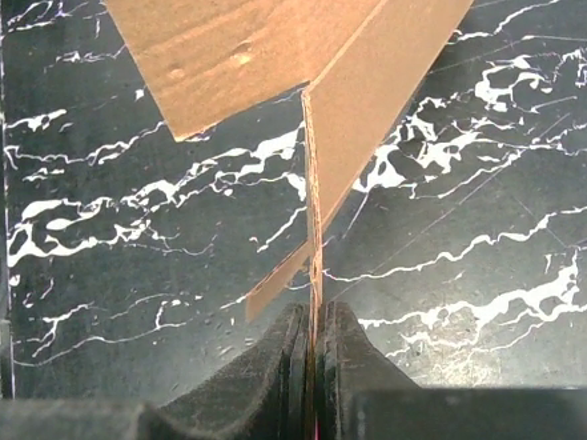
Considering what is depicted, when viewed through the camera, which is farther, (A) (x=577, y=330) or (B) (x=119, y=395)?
(B) (x=119, y=395)

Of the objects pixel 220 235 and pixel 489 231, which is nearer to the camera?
pixel 489 231

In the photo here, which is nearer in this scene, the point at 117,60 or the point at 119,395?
the point at 119,395

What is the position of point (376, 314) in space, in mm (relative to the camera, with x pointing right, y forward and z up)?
(46, 286, -52)

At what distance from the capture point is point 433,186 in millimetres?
305

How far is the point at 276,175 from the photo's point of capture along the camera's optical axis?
1.069ft

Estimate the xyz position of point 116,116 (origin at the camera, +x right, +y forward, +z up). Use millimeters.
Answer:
(-116, 362, 68)

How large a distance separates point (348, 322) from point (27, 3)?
1.306ft

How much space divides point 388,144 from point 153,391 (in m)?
0.197

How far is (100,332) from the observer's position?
1.027 ft

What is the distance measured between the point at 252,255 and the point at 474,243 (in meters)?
0.129

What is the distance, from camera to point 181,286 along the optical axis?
31.3cm

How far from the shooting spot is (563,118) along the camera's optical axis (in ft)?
0.995

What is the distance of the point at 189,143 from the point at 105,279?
0.099 meters

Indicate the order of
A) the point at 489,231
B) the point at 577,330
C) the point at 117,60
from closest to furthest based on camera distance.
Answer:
the point at 577,330, the point at 489,231, the point at 117,60

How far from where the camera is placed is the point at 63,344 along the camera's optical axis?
1.033ft

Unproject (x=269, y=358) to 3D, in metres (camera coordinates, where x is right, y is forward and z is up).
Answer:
(-0.004, 0.099, -0.026)

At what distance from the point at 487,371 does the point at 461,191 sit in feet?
0.339

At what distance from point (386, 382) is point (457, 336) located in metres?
0.205

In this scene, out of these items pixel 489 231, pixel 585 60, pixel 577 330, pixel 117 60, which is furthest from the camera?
pixel 117 60

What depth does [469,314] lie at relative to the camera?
0.905 ft

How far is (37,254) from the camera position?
338 millimetres

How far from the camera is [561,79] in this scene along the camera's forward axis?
12.28 inches
